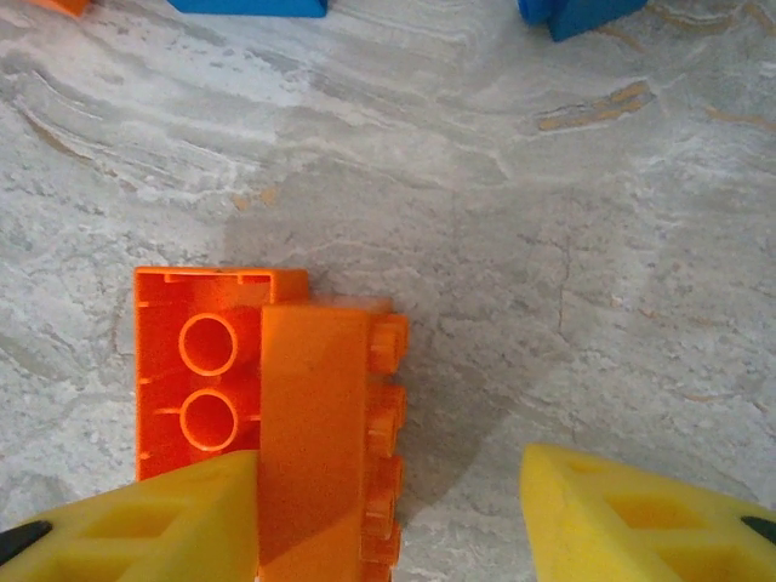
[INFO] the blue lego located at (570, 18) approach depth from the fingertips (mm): 39
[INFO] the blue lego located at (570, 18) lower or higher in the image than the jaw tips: higher
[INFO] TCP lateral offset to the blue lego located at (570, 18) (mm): right 35
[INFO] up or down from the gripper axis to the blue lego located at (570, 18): up
